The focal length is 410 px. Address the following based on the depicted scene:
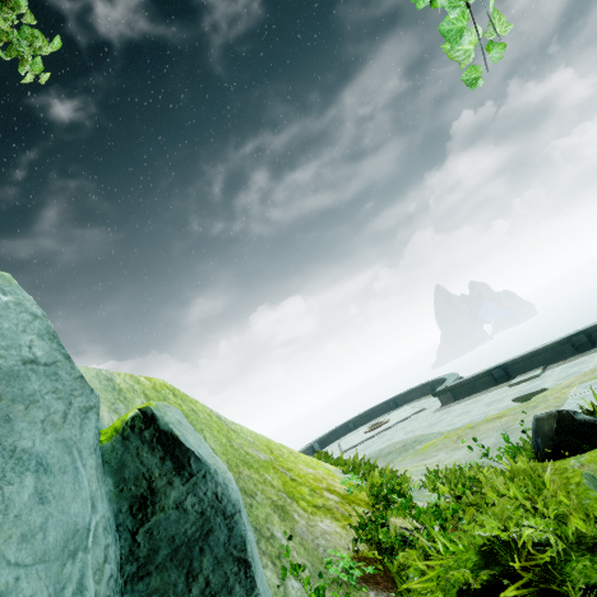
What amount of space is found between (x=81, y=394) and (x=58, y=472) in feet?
2.58

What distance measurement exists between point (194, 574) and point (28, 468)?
1.58 m

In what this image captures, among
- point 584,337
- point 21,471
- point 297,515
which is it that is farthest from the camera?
point 584,337

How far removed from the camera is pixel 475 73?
223 cm

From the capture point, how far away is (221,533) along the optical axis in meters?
3.41

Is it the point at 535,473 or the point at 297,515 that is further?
the point at 297,515

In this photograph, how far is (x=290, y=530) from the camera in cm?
505

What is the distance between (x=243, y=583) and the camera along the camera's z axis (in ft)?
10.8

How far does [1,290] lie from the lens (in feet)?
10.9

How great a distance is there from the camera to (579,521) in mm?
3055

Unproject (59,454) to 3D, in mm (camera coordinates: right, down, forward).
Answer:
(-1841, 1204, 2926)

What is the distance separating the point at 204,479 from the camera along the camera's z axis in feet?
11.9

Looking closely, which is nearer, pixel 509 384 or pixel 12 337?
pixel 12 337

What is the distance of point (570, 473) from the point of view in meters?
3.82

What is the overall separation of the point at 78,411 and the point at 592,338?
20.3 m

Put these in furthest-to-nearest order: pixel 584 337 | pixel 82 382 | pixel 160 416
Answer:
pixel 584 337, pixel 160 416, pixel 82 382

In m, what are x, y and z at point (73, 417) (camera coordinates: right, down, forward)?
(-1.91, 1.01, 3.25)

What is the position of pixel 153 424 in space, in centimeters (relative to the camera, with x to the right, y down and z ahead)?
(-139, 121, 373)

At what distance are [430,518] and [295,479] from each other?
1.96m

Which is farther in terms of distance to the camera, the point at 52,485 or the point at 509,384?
the point at 509,384

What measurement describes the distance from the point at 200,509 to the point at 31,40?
4.12 m

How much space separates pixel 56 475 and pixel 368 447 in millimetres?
21328

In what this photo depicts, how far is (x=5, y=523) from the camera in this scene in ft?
7.59
